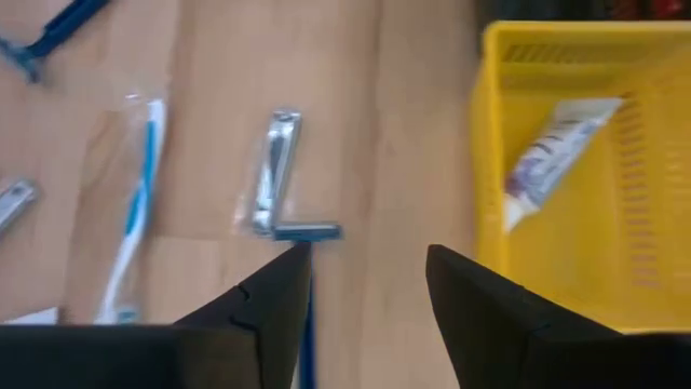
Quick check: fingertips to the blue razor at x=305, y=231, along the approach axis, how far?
Approx. 9 cm.
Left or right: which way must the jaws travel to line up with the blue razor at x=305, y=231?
Left.
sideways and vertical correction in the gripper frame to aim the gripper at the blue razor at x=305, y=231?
Left: 3 cm, down: 4 cm.
